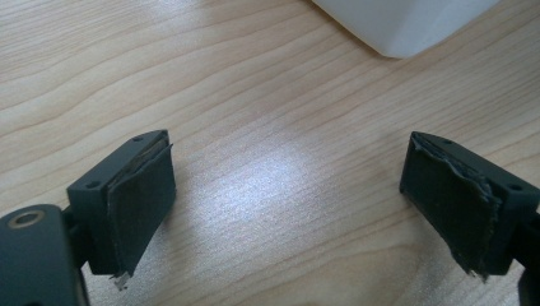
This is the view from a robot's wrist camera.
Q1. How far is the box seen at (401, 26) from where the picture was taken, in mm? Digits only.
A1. 107

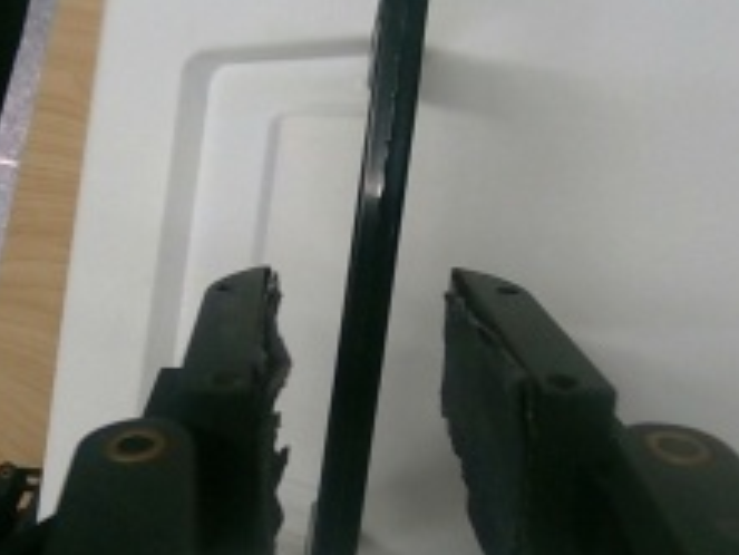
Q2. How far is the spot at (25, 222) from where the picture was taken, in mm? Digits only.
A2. 407

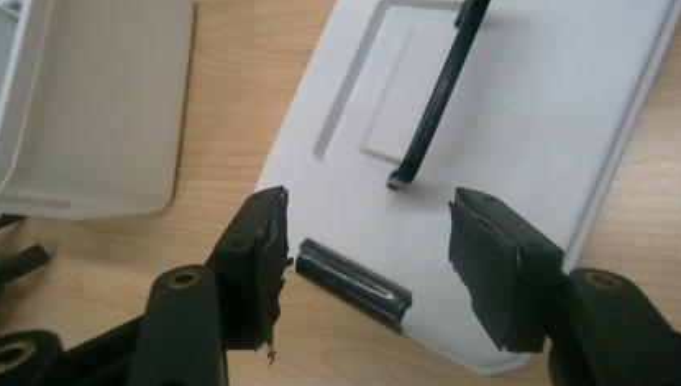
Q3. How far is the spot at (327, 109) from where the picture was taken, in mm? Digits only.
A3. 220

